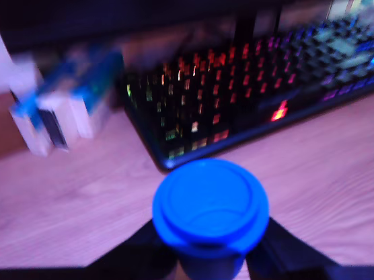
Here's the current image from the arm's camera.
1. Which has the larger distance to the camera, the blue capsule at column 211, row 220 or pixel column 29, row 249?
pixel column 29, row 249
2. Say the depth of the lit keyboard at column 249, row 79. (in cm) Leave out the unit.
32.7
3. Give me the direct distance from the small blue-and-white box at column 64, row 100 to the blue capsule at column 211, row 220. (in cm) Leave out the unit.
23.7
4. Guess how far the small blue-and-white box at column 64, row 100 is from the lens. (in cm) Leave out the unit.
28.3
